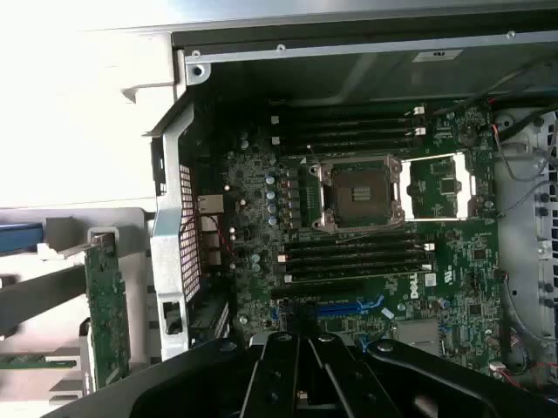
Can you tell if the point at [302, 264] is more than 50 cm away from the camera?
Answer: No.
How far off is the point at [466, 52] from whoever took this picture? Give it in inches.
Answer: 9.4
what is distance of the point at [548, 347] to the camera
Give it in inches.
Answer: 14.2
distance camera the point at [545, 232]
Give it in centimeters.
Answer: 37.1
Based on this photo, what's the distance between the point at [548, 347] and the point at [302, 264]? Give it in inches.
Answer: 11.0
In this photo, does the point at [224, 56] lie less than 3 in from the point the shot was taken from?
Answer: No.
